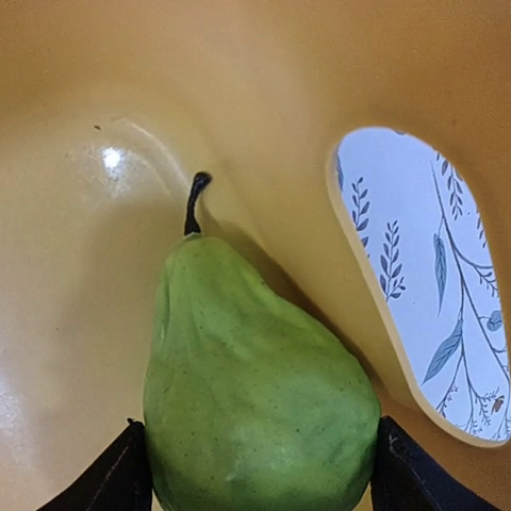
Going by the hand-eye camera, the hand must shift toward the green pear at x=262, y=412 up.
